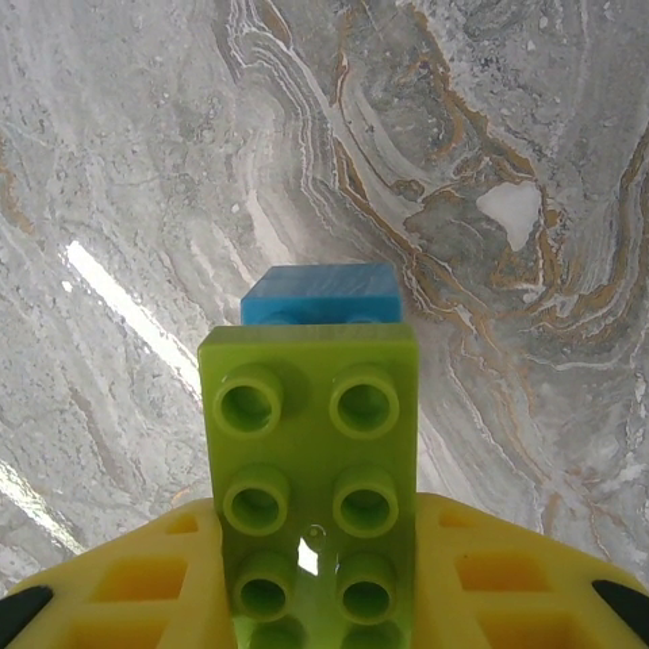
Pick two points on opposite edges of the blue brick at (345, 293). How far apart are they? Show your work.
Physical size ≈ 3.2 cm
Edges: (246, 296), (400, 292)
Size in the image = √((400 − 246)² + (296 − 292)²) = 154 px
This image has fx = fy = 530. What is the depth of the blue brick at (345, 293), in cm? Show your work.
Distance from the camera = focal length × physical size ÷ size in the image = 530 × 3.2 ÷ 154 = 11.0 cm
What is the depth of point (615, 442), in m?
0.186
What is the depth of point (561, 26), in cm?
15.2
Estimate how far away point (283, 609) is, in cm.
8.4
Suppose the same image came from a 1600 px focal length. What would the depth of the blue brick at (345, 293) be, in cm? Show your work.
Distance from the camera = focal length × physical size ÷ size in the image = 1600 × 3.2 ÷ 154 = 33.2 cm
